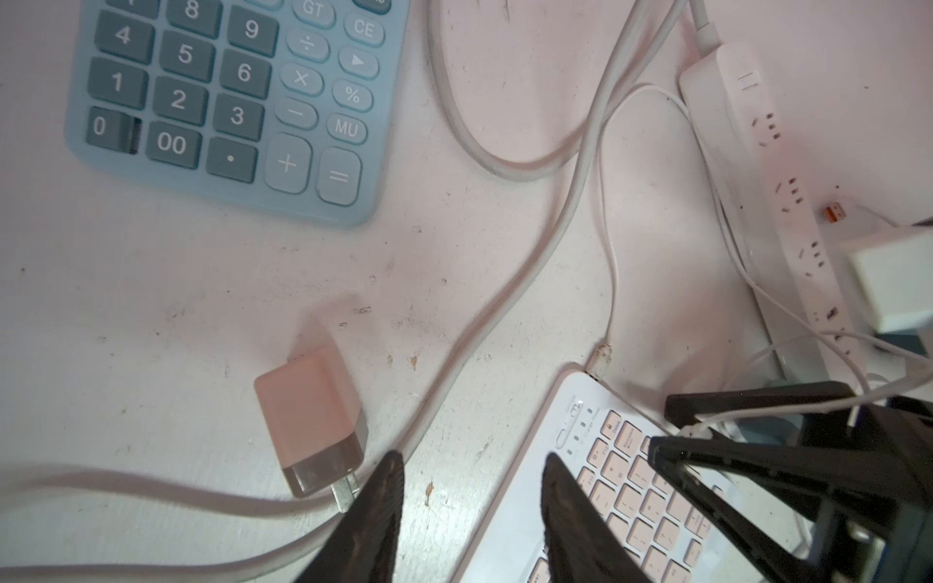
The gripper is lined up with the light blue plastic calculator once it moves 3.9 inches to the left and 3.6 inches up.
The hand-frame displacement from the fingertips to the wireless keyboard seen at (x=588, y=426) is 2.7 inches to the right, 2.5 inches down and 2.8 inches forward.
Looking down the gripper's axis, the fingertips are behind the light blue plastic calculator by 3.6 inches.
